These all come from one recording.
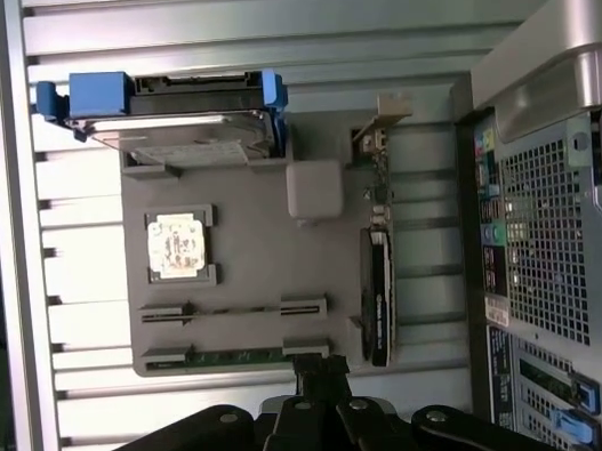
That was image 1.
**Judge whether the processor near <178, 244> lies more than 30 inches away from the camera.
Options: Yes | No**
No

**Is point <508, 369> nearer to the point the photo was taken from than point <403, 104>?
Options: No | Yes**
No

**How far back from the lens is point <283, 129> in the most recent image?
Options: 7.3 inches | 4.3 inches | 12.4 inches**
12.4 inches

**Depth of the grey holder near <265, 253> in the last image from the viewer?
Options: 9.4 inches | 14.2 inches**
14.2 inches

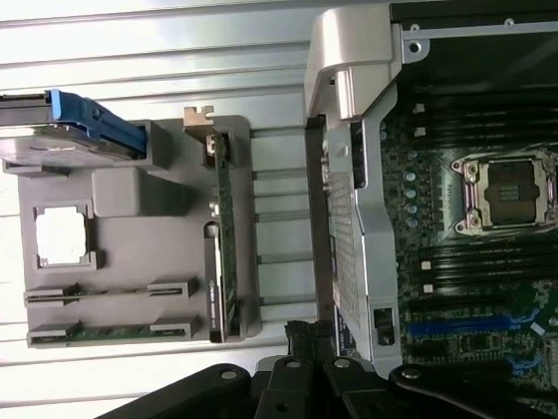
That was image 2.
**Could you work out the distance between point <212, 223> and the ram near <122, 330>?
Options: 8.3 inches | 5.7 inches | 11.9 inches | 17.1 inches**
5.7 inches

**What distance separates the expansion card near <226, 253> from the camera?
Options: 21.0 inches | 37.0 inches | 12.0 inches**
12.0 inches

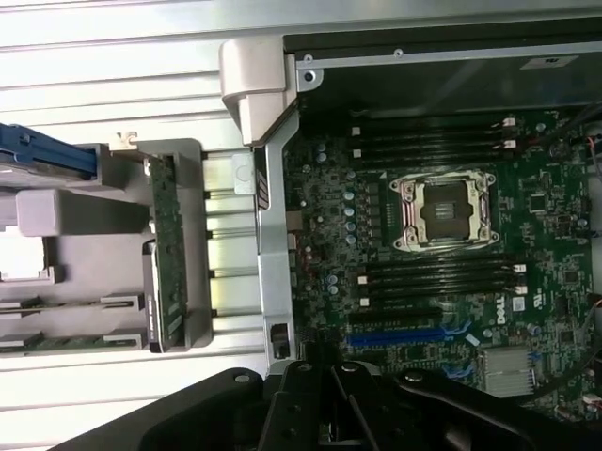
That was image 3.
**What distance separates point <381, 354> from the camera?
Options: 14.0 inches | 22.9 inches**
14.0 inches

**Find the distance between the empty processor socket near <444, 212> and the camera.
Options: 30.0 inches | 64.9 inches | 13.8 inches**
13.8 inches

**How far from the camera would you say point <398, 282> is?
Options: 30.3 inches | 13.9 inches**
13.9 inches

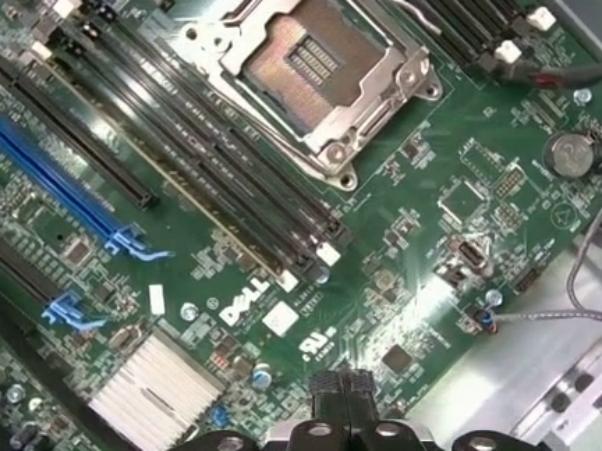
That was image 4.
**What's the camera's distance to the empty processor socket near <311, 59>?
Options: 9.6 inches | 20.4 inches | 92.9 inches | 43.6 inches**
9.6 inches

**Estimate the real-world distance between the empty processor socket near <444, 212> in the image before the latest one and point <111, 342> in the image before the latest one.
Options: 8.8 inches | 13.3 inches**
13.3 inches

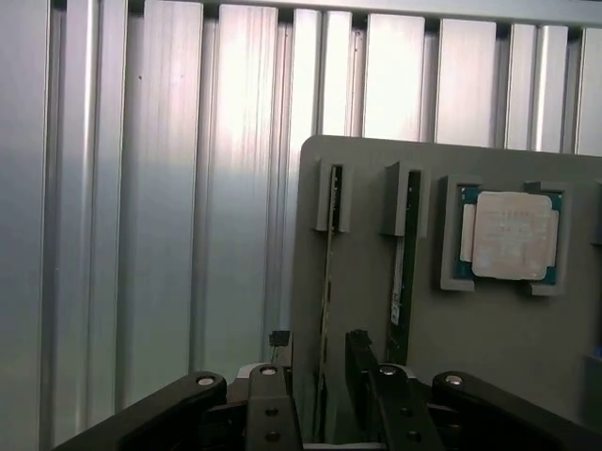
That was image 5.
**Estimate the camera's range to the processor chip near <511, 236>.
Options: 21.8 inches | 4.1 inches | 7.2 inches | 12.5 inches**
7.2 inches

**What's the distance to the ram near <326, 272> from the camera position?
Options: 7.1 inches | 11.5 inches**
7.1 inches

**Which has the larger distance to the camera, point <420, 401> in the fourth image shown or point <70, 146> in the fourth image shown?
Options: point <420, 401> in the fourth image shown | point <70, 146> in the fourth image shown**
point <420, 401> in the fourth image shown

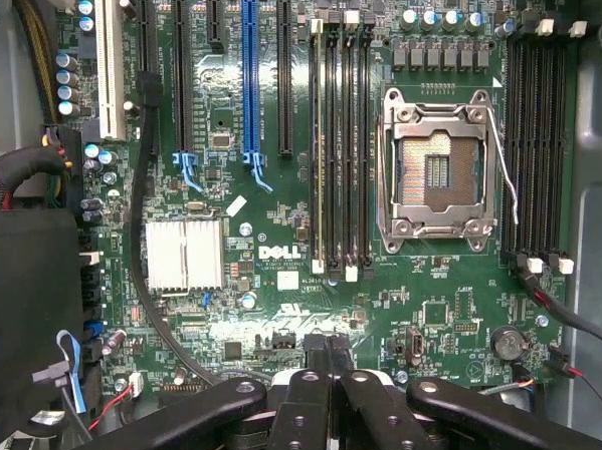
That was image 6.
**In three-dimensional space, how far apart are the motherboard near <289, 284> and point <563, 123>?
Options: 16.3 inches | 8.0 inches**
8.0 inches

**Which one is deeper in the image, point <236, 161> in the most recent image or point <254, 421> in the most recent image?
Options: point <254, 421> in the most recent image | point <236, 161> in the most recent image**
point <236, 161> in the most recent image

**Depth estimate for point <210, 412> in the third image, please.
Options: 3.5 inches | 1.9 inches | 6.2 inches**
3.5 inches

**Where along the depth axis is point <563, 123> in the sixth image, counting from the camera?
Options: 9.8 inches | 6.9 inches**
9.8 inches

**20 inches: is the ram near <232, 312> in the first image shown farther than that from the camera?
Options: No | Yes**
No

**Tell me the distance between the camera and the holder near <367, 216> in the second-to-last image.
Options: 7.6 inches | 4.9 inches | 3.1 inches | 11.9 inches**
7.6 inches

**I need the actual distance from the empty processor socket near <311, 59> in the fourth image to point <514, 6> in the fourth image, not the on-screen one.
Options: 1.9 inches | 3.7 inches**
3.7 inches

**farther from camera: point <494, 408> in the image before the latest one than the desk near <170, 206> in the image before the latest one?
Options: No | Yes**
No

